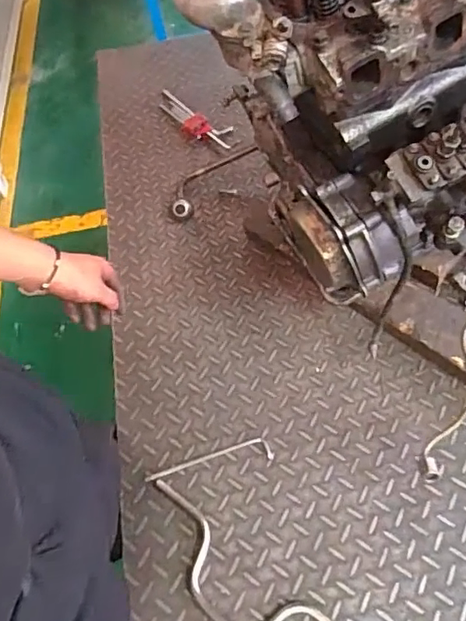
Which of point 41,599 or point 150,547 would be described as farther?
point 150,547

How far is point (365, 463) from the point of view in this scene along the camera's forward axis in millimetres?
810

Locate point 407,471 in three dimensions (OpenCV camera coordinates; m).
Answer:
(0.250, 0.226, 0.793)

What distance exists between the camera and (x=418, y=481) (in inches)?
30.80

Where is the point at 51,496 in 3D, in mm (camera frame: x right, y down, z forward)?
(-139, 141, 467)

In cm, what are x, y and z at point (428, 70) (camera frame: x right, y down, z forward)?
(22.4, -27.5, 57.0)

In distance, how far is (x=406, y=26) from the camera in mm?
536

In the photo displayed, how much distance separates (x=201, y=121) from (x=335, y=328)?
0.58 metres

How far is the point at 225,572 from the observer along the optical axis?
772 millimetres

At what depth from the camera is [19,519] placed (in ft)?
1.36

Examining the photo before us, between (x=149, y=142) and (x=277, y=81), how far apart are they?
66.7 cm

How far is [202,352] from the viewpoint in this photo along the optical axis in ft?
3.07

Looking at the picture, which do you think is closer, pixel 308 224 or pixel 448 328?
pixel 308 224

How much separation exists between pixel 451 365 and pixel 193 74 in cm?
90.9

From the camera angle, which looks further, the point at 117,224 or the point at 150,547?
the point at 117,224

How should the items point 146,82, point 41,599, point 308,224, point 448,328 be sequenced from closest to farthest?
point 41,599
point 308,224
point 448,328
point 146,82

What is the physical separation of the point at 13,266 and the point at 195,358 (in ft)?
1.30

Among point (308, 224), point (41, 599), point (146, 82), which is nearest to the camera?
point (41, 599)

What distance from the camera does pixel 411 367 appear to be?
863mm

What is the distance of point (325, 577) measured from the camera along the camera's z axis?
2.464 feet

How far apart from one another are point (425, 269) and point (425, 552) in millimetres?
414

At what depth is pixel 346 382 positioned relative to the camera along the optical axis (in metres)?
0.87

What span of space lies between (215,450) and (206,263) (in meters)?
0.34
